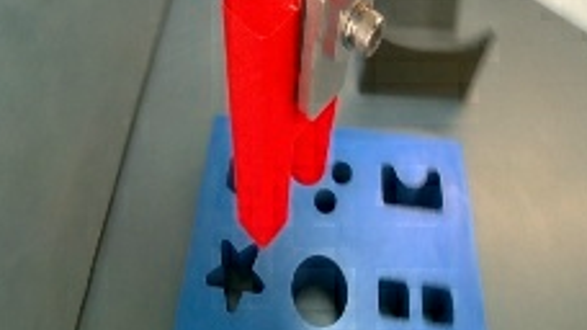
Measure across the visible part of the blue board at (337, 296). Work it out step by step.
Real size ≈ 22.7 cm
Opposite edges: (181, 296), (480, 296)
Size in the image = 480 − 181 = 299 px
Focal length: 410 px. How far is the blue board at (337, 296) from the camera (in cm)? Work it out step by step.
Distance = focal length × real size / size in the image = 410 × 22.7 / 299 = 31.1 cm
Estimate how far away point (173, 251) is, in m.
0.381
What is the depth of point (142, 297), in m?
0.363
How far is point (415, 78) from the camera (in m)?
0.432
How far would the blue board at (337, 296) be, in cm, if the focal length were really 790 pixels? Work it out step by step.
Distance = focal length × real size / size in the image = 790 × 22.7 / 299 = 60.0 cm
